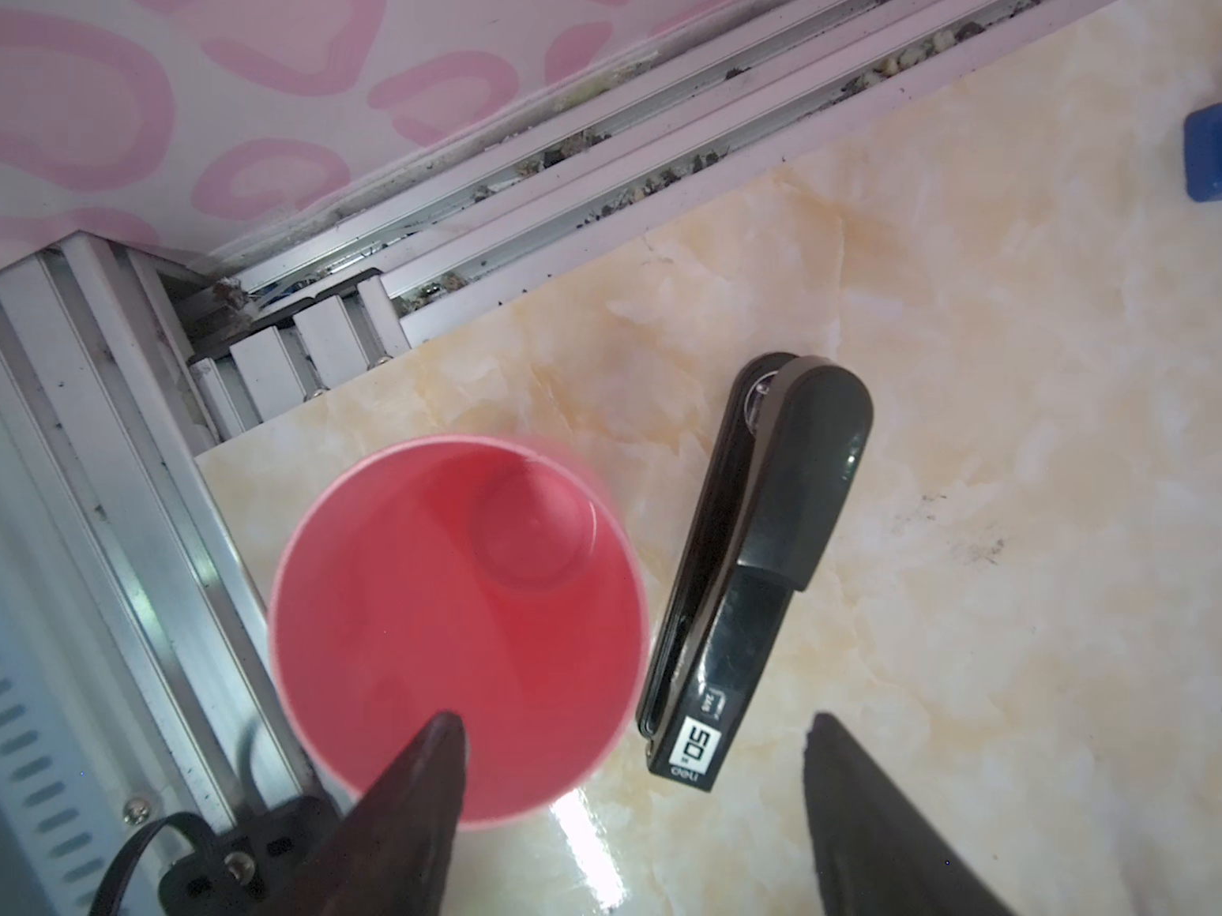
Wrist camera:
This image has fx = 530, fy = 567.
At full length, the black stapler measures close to 0.143 metres.
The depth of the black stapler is 0.159 metres.
